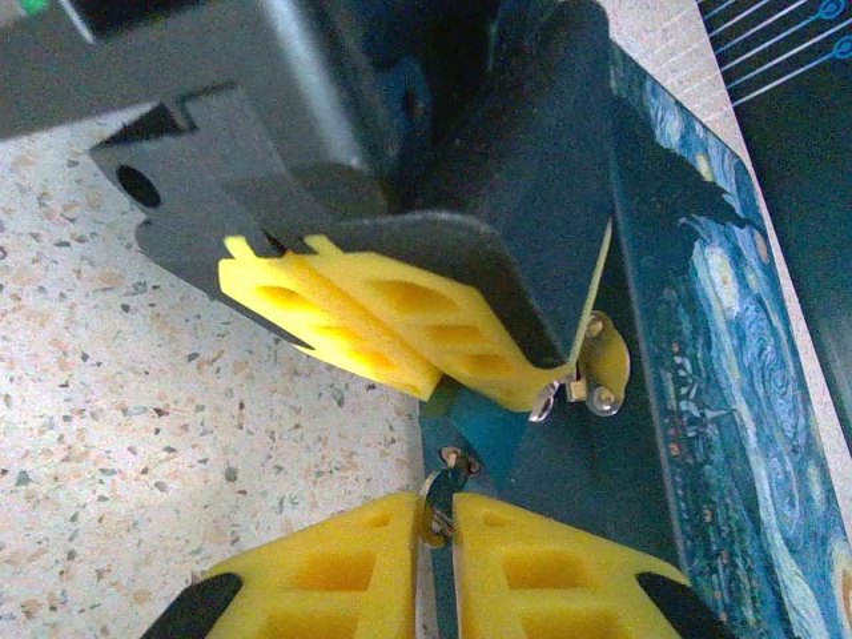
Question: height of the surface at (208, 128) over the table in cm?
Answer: About 9.7 cm.

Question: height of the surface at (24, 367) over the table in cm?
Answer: About 0.0 cm.

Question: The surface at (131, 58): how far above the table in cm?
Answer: About 9.8 cm.

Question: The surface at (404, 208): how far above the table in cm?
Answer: About 10.4 cm.

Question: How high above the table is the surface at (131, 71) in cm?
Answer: About 9.7 cm.

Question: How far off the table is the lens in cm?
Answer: About 13.6 cm.

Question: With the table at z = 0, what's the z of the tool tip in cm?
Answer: About 5.9 cm.

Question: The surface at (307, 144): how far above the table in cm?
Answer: About 10.4 cm.

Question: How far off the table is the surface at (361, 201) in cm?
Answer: About 10.2 cm.

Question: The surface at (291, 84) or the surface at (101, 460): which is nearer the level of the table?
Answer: The surface at (101, 460).

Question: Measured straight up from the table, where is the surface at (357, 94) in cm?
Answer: About 10.9 cm.

